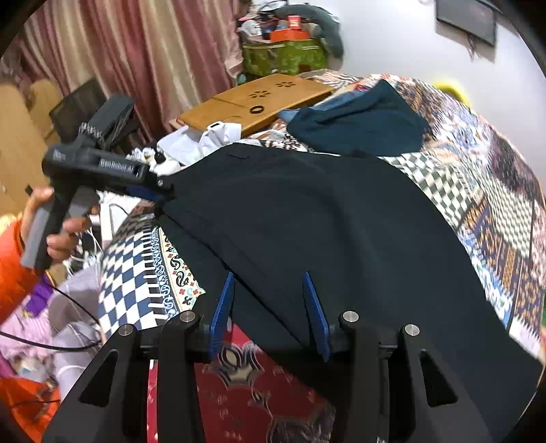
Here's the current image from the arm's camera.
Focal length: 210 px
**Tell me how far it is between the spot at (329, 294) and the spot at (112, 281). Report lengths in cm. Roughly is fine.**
19

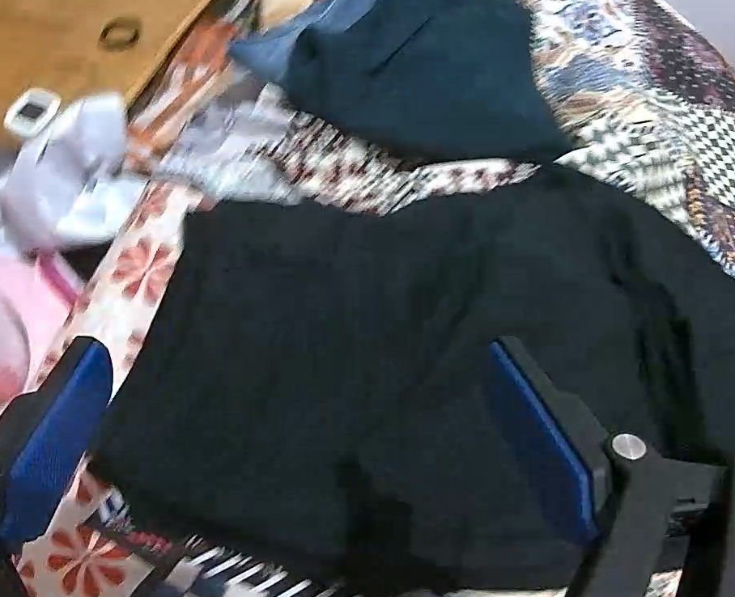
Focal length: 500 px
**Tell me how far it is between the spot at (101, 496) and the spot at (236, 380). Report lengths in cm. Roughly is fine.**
9

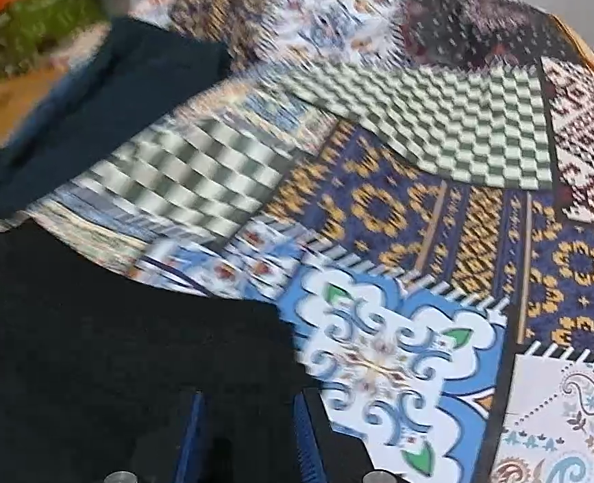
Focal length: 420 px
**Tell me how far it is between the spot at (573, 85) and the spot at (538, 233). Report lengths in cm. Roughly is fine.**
24

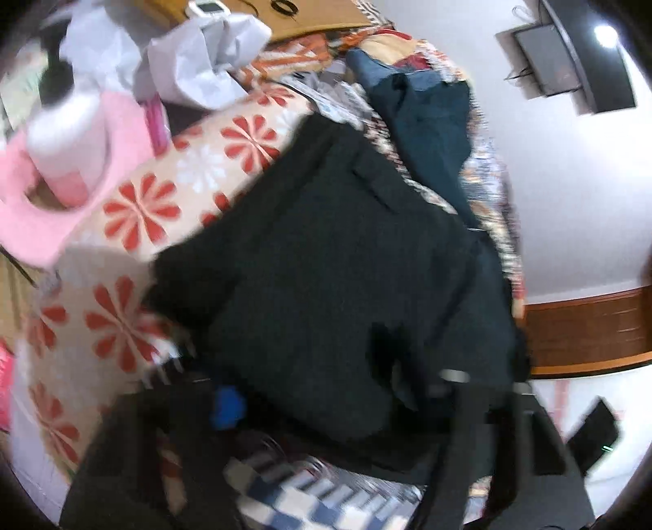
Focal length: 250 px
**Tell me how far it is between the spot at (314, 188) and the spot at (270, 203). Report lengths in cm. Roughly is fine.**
3

